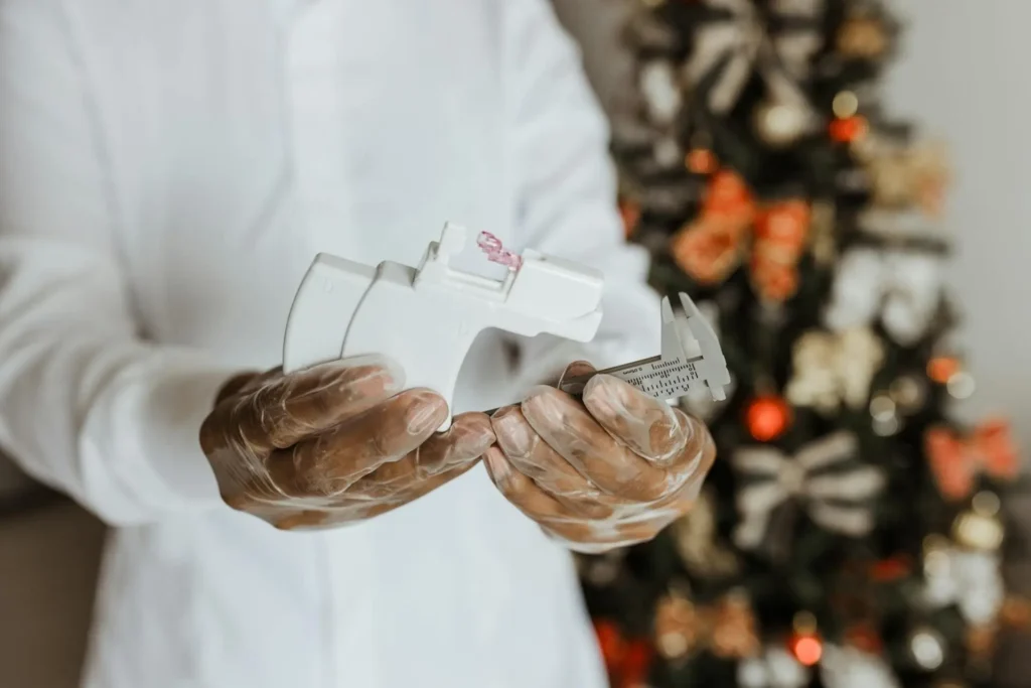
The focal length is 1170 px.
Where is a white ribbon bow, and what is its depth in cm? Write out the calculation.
Pixel: (806, 487)
Edges: (737, 492), (884, 480)
Apparent span = √((884 − 737)² + (492 − 480)²) = 147 px
Real span ≈ 16.1 cm
Distance = focal length × real span ÷ apparent span = 1170 × 16.1 ÷ 147 = 128.1 cm
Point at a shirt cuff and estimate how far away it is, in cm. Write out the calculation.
Pixel: (159, 430)
Edges: (148, 511), (169, 352)
Apparent span = √((169 − 148)² + (511 − 352)²) = 160 px
Real span ≈ 10.0 cm
Distance = focal length × real span ÷ apparent span = 1170 × 10.0 ÷ 160 = 73.1 cm
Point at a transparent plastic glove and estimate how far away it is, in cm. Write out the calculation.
Pixel: (334, 442)
Edges: (202, 446), (492, 436)
Apparent span = √((492 − 202)² + (446 − 436)²) = 290 px
Real span ≈ 15.5 cm
Distance = focal length × real span ÷ apparent span = 1170 × 15.5 ÷ 290 = 62.5 cm
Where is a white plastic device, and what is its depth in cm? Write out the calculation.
Pixel: (434, 309)
Edges: (289, 321), (601, 294)
Apparent span = √((601 − 289)² + (321 − 294)²) = 313 px
Real span ≈ 16.5 cm
Distance = focal length × real span ÷ apparent span = 1170 × 16.5 ÷ 313 = 61.7 cm
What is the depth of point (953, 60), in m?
1.364
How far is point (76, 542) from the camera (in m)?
1.334
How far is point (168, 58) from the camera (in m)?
0.798
